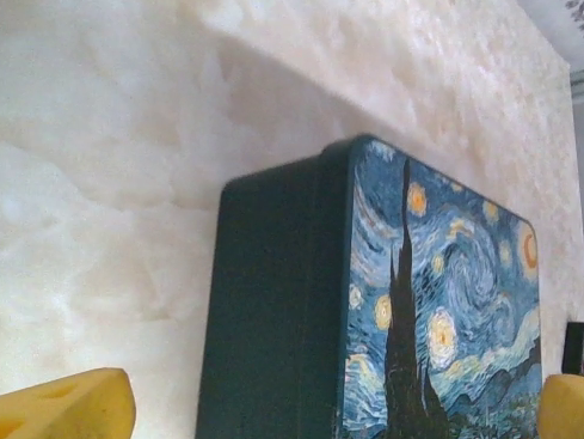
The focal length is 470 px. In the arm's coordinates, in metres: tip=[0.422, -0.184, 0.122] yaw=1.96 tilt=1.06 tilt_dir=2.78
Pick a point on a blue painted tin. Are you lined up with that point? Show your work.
Blue painted tin: pixel (436, 316)
Where the gripper would land if lowered straight down: (100, 369)
Offset right in the picture ~ 0.091 m
Offset up in the picture ~ 0.020 m
Picture right, in the arm's axes = (cos(yaw), sin(yaw)) = (cos(1.96), sin(1.96)) = (-0.379, 0.925)
Picture up, in the arm's axes = (-sin(yaw), cos(yaw)) = (-0.925, -0.379)
Move = offset right * picture right + offset up * picture up = 0.091 * (-0.379, 0.925) + 0.020 * (-0.925, -0.379) = (-0.053, 0.077) m
Target = tip + move = (0.422, -0.184) + (-0.053, 0.077) = (0.369, -0.107) m
Length of the move = sqrt((-0.053)**2 + 0.077**2) = 0.093 m
Lined up (within 0.02 m)? 0.093 >= 0.02, so no
